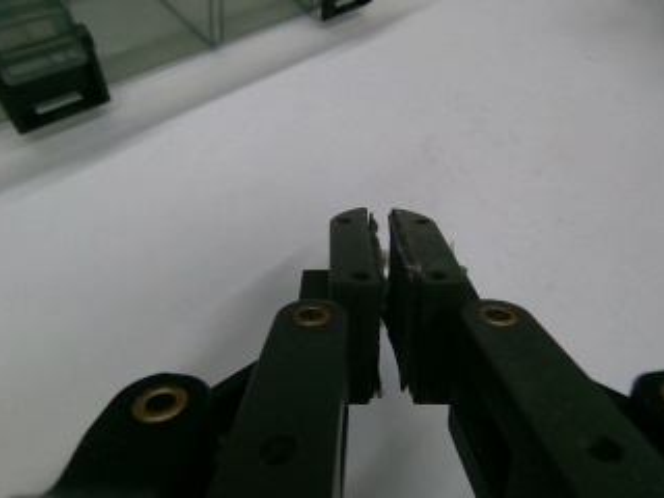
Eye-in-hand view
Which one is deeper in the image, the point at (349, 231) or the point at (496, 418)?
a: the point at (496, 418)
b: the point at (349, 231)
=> b: the point at (349, 231)
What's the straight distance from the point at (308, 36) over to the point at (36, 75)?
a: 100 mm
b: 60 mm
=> a: 100 mm
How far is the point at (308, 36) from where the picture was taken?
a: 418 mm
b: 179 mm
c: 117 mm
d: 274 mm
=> b: 179 mm
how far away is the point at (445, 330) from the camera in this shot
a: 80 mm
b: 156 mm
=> a: 80 mm
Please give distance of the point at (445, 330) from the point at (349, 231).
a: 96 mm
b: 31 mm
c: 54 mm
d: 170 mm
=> b: 31 mm
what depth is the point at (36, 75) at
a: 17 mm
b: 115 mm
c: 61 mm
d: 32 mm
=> b: 115 mm
